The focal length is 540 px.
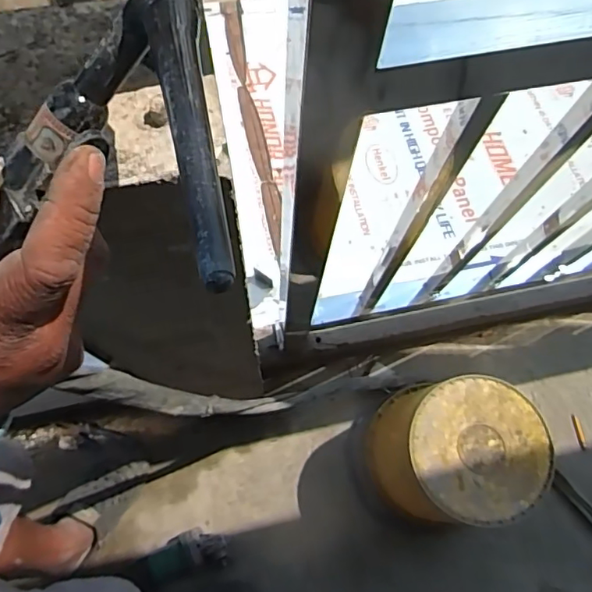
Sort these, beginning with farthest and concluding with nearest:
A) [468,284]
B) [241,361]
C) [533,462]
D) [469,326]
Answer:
[469,326], [468,284], [533,462], [241,361]

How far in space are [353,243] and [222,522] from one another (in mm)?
709

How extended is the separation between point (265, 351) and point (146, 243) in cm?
81.6

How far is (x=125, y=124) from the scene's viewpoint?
0.905 ft

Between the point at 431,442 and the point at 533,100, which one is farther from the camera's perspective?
the point at 533,100

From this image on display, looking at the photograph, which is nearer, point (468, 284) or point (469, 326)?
point (468, 284)

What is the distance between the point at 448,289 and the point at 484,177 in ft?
1.866

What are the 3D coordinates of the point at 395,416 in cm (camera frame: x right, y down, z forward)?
(21.6, 26.1, 116.3)

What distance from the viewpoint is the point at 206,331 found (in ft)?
1.798

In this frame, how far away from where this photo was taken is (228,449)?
3.834ft

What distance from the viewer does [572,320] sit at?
1.275 meters

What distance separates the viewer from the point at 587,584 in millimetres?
1092

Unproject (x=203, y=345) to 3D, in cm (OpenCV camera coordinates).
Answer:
(-10.2, 5.5, 59.2)

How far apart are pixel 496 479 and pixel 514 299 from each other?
466 mm

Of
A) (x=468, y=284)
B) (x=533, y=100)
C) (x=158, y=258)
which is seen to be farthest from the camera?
(x=533, y=100)

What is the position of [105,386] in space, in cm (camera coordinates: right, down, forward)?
(-15.1, 7.2, 42.8)

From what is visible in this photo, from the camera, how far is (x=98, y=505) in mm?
1046

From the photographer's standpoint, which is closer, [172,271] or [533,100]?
[172,271]

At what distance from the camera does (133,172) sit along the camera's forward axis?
26.5 centimetres

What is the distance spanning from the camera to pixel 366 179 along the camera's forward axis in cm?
143.8

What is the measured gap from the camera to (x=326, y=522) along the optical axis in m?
1.115

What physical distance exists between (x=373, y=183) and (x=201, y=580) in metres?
1.010

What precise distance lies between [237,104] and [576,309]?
1056 mm
